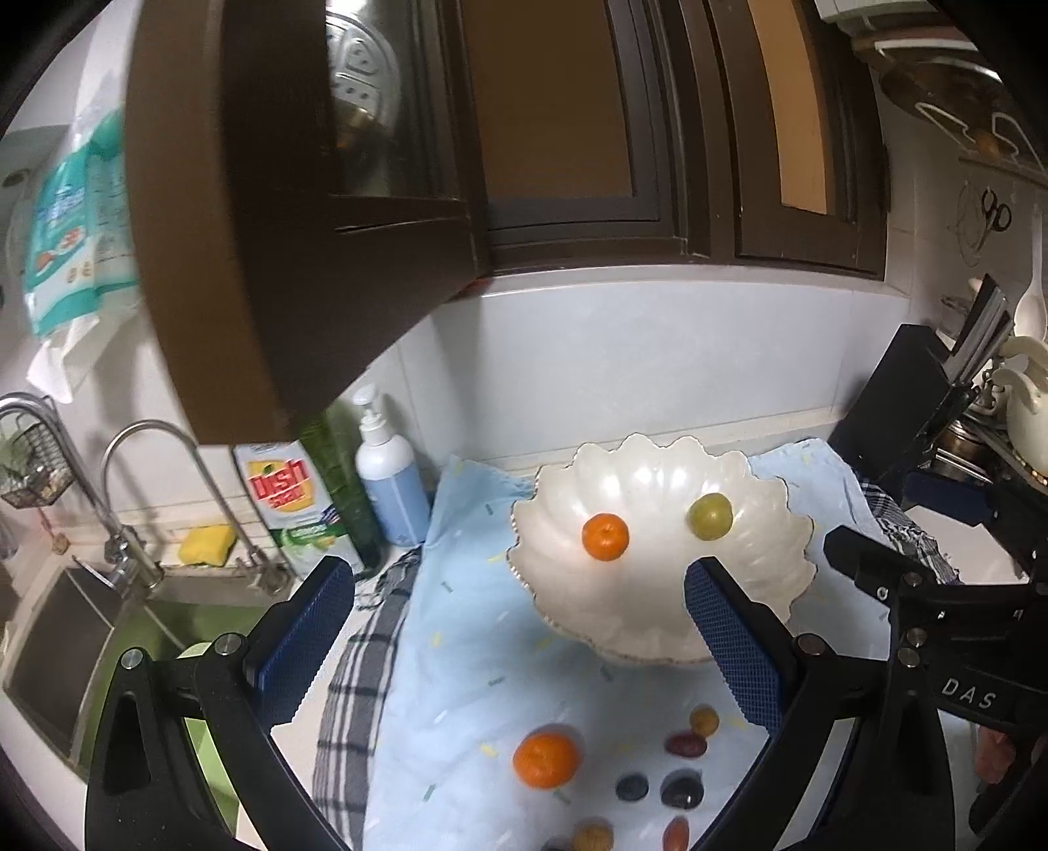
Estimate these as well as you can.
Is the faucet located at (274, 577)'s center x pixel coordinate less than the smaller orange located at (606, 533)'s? yes
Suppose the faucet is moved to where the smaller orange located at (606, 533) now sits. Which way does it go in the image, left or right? right
